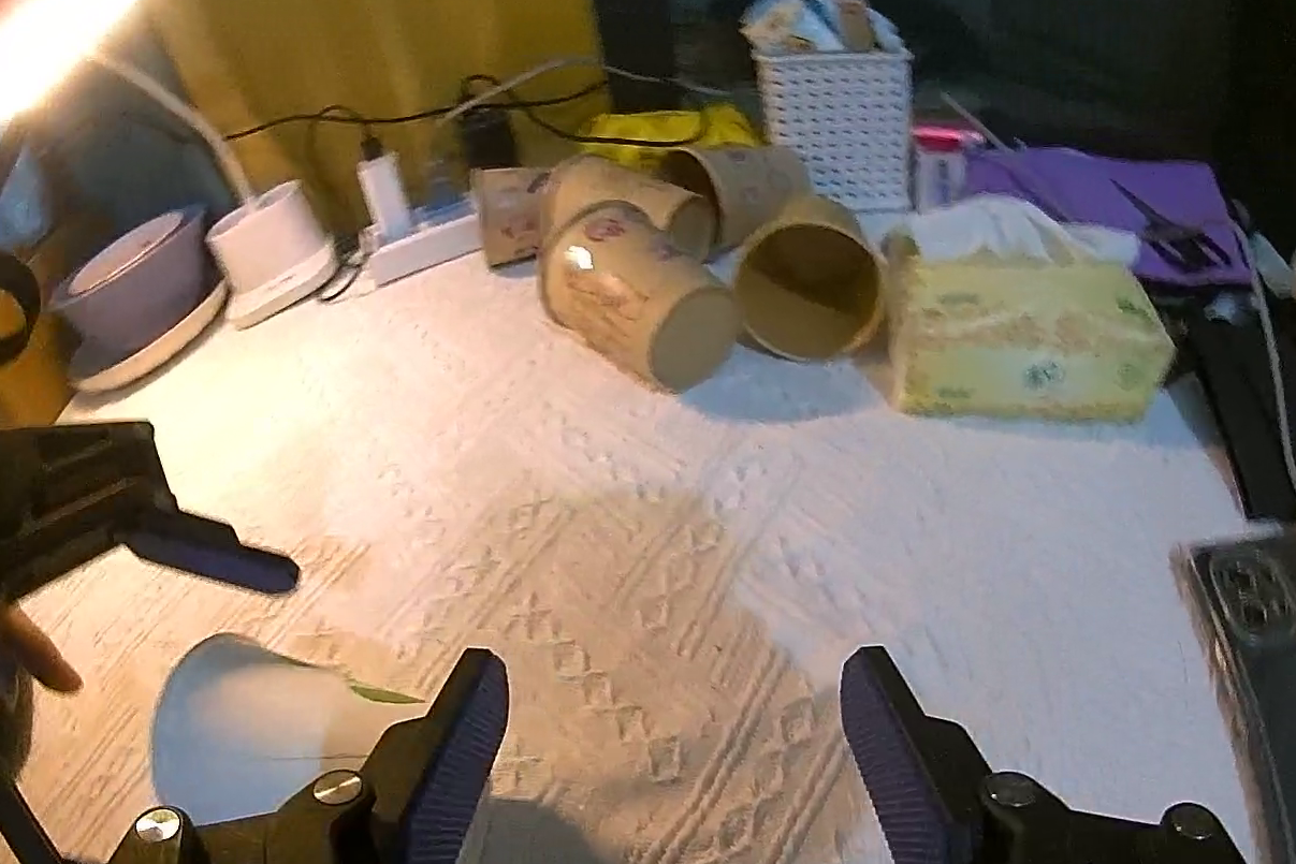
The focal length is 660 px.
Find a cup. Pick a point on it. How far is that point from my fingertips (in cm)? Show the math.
Where the fingertips would meet: at (680, 666), depth ≈ 12.9 cm
Cup: at (614, 278), depth ≈ 28.3 cm
Ahead = object depth - fingertip depth = 28.3 - 12.9 = 15.4 cm
Right of the fingertips ≈ -2.8 cm
Down from the fingertips ≈ -12.8 cm
Straight-line distance = √(ahead² + right² + down²) = √(15.4² + (-2.8)² + (-12.8)²) = 20.2 cm
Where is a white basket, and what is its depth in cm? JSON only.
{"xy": [841, 108], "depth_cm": 37.4}
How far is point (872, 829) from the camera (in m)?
0.162
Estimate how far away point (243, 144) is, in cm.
39.9
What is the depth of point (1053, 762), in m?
0.162
